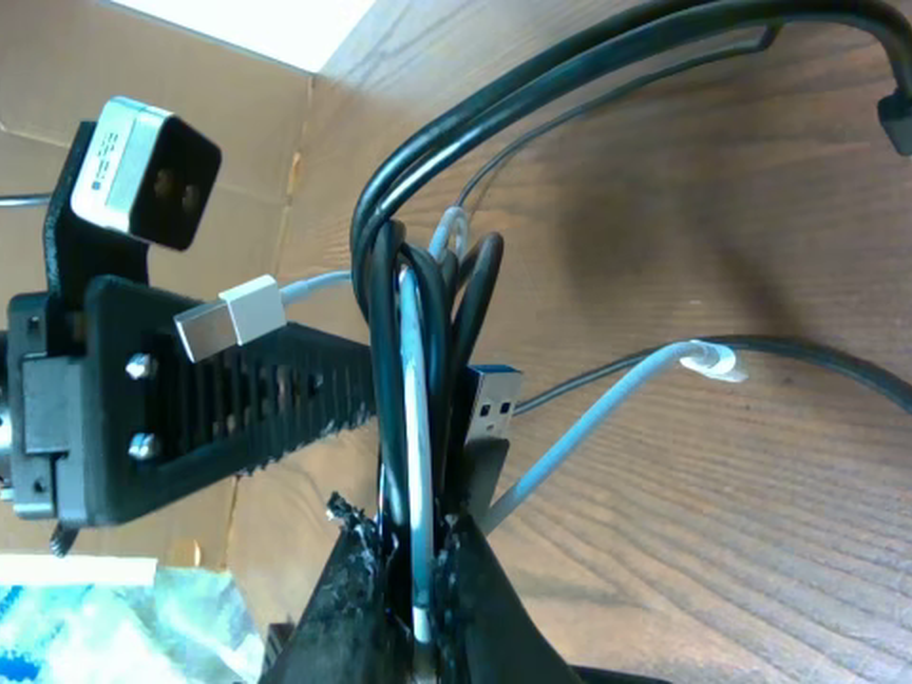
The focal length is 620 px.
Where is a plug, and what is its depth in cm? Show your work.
Location: (152, 162)
Edge pixels: (86, 152), (207, 196)
Apparent size = sqrt((207 - 86)^2 + (196 - 152)^2) = 129 px
Real size ≈ 4.4 cm
Distance from the camera = focal length * real size / apparent size = 620 * 4.4 / 129 = 21.1 cm
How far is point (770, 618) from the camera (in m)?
0.204
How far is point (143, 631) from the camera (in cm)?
95.5
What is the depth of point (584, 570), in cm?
28.5
